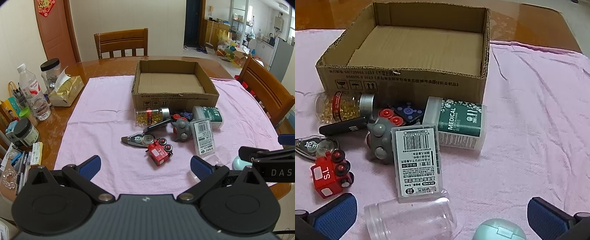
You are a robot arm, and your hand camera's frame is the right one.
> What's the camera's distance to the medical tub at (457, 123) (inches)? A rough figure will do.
Measured from the camera, the medical tub at (457, 123) is 13 in away.
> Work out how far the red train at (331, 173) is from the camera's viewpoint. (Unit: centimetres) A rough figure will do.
The red train at (331, 173) has a depth from the camera of 29 cm.
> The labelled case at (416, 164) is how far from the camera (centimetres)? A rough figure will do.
Seen from the camera, the labelled case at (416, 164) lies at a depth of 30 cm.
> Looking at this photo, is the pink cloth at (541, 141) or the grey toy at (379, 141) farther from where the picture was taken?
Out of the pink cloth at (541, 141) and the grey toy at (379, 141), the one further from the camera is the pink cloth.
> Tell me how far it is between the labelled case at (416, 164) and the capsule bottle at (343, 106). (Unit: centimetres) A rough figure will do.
Measured point to point, the labelled case at (416, 164) and the capsule bottle at (343, 106) are 14 cm apart.
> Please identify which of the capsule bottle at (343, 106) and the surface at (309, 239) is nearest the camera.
In the comparison between the capsule bottle at (343, 106) and the surface at (309, 239), the closer to the camera is the surface at (309, 239).
